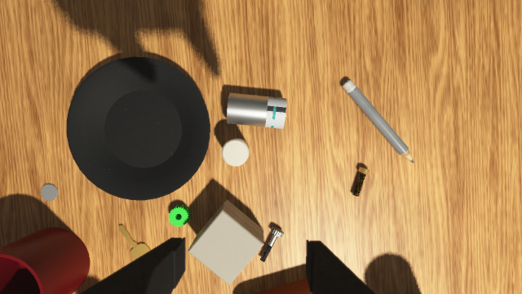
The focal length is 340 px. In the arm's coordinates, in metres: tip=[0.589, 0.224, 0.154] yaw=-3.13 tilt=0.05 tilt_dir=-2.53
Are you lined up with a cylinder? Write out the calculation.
Cylinder: pixel (236, 152)
Going straight down, the gripper lands at: (251, 182)
Gap right in the picture ~ -0.016 m
Gap up in the picture ~ 0.036 m
Picture right, in the arm's axes = (cos(yaw), sin(yaw)) = (cos(-3.13), sin(-3.13)) = (-1.000, -0.012)
Picture up, in the arm's axes = (-sin(yaw), cos(yaw)) = (0.012, -1.000)
Move = gap right * picture right + gap up * picture up = -0.016 * (-1.000, -0.012) + 0.036 * (0.012, -1.000) = (0.016, -0.036) m
Target = tip + move = (0.589, 0.224) + (0.016, -0.036) = (0.605, 0.188) m
Length of the move = sqrt(0.016**2 + (-0.036)**2) = 0.039 m
Lined up (within 0.02 m)? 0.039 >= 0.02, so no
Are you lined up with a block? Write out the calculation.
Block: pixel (227, 242)
Going straight down, the gripper lands at: (251, 182)
Gap right in the picture ~ -0.022 m
Gap up in the picture ~ -0.052 m
Picture right, in the arm's axes = (cos(yaw), sin(yaw)) = (cos(-3.13), sin(-3.13)) = (-1.000, -0.012)
Picture up, in the arm's axes = (-sin(yaw), cos(yaw)) = (0.012, -1.000)
Move = gap right * picture right + gap up * picture up = -0.022 * (-1.000, -0.012) + (-0.052) * (0.012, -1.000) = (0.021, 0.052) m
Target = tip + move = (0.589, 0.224) + (0.021, 0.052) = (0.610, 0.276) m
Length of the move = sqrt(0.021**2 + 0.052**2) = 0.056 m
Lined up (within 0.02 m)? 0.056 >= 0.02, so no
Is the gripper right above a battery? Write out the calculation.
Battery: pixel (256, 110)
Going straight down, the gripper lands at: (251, 182)
Gap right in the picture ~ 0.005 m
Gap up in the picture ~ 0.079 m
Picture right, in the arm's axes = (cos(yaw), sin(yaw)) = (cos(-3.13), sin(-3.13)) = (-1.000, -0.012)
Picture up, in the arm's axes = (-sin(yaw), cos(yaw)) = (0.012, -1.000)
Move = gap right * picture right + gap up * picture up = 0.005 * (-1.000, -0.012) + 0.079 * (0.012, -1.000) = (-0.004, -0.079) m
Target = tip + move = (0.589, 0.224) + (-0.004, -0.079) = (0.585, 0.145) m
Length of the move = sqrt((-0.004)**2 + (-0.079)**2) = 0.079 m
Lined up (within 0.02 m)? 0.079 >= 0.02, so no
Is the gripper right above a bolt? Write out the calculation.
Bolt: pixel (272, 242)
Going straight down, the gripper lands at: (251, 182)
Gap right in the picture ~ 0.023 m
Gap up in the picture ~ -0.065 m
Picture right, in the arm's axes = (cos(yaw), sin(yaw)) = (cos(-3.13), sin(-3.13)) = (-1.000, -0.012)
Picture up, in the arm's axes = (-sin(yaw), cos(yaw)) = (0.012, -1.000)
Move = gap right * picture right + gap up * picture up = 0.023 * (-1.000, -0.012) + (-0.065) * (0.012, -1.000) = (-0.024, 0.065) m
Target = tip + move = (0.589, 0.224) + (-0.024, 0.065) = (0.565, 0.289) m
Length of the move = sqrt((-0.024)**2 + 0.065**2) = 0.069 m
Lined up (within 0.02 m)? 0.069 >= 0.02, so no
